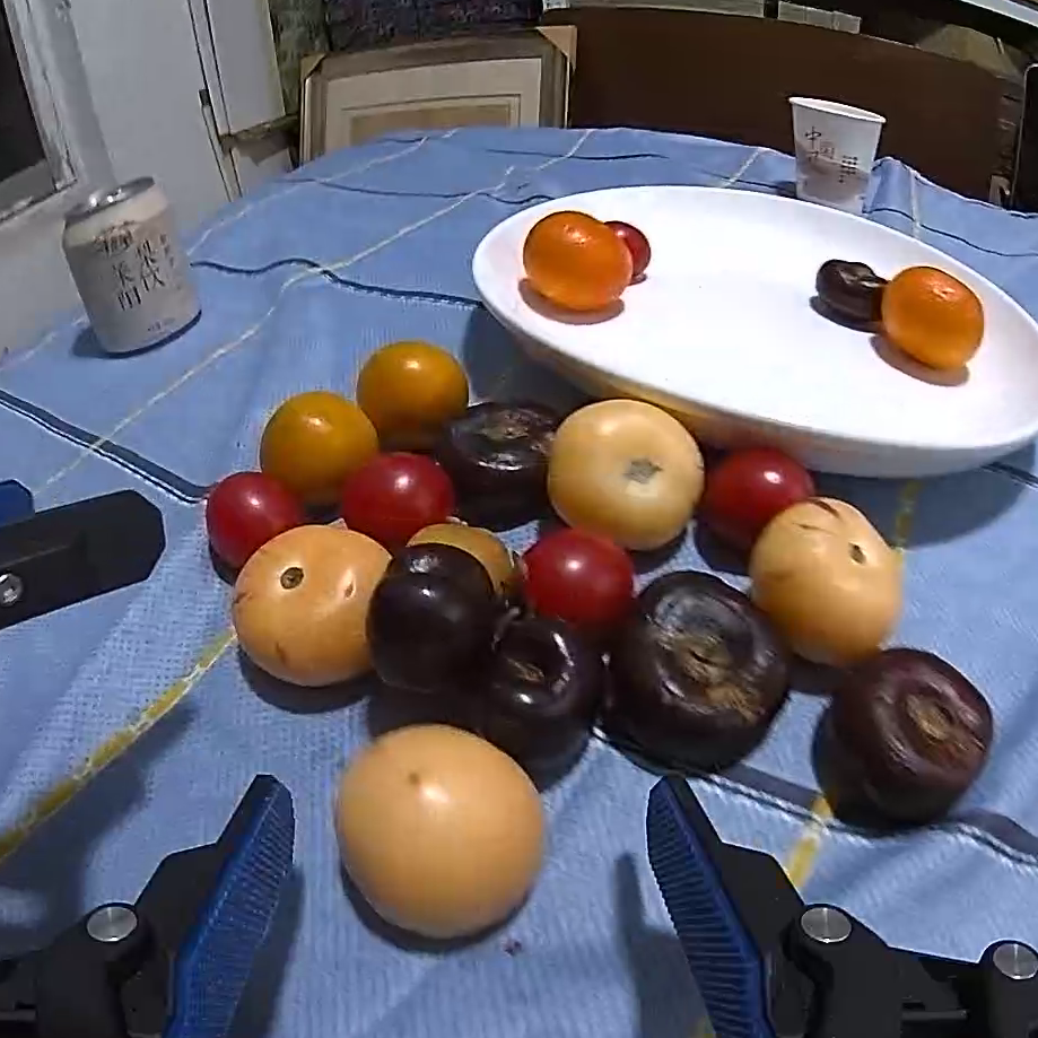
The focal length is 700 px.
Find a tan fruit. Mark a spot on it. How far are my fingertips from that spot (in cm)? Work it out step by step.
Where the fingertips would meet: at (479, 803), depth ≈ 12.9 cm
Tan fruit: at (439, 829), depth ≈ 11.4 cm
Ahead = object depth - fingertip depth = 11.4 - 12.9 = -1.5 cm
Right of the fingertips ≈ -0.7 cm
Down from the fingertips ≈ 0.0 cm
Distance = sqrt(ahead^2 + right^2 + down^2) = sqrt((-1.5)^2 + (-0.7)^2 + 0.0^2) = 1.7 cm
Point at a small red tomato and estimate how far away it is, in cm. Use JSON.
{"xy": [633, 244], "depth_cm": 27.9}
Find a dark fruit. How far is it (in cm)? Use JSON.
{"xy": [848, 291], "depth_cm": 25.5}
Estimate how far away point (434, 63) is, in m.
1.121
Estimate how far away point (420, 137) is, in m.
0.595
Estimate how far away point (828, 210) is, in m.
0.306
